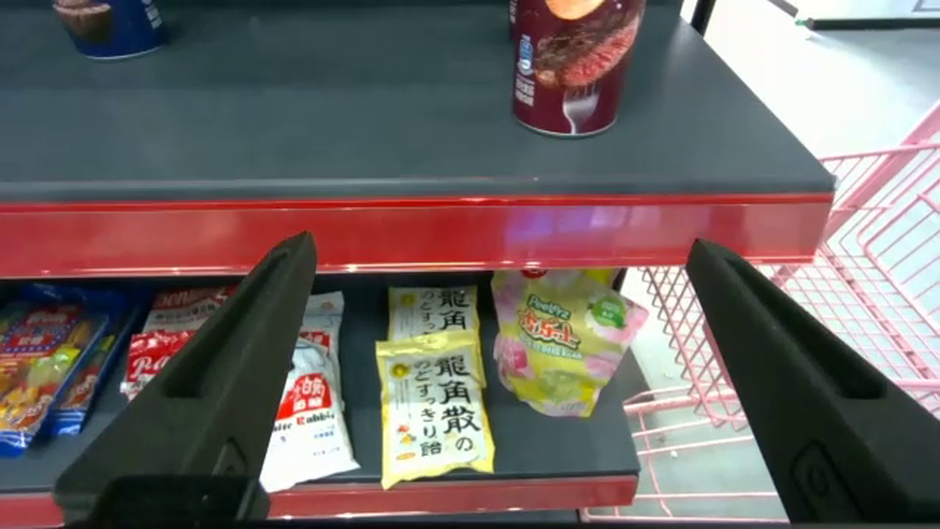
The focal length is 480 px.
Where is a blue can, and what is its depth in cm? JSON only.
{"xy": [115, 28], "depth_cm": 34.6}
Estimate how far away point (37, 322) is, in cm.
62.6
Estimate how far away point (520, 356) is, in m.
0.552
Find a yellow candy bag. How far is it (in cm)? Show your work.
Pixel: (435, 425)
Endpoints: (382, 415), (482, 400)
Span in the image = sqrt((482 - 382)^2 + (415 - 400)^2) = 101 px
Actual span: about 11.7 cm
Depth = focal length * actual span / span in the image = 480 * 11.7 / 101 = 55.6 cm
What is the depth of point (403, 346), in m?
0.626
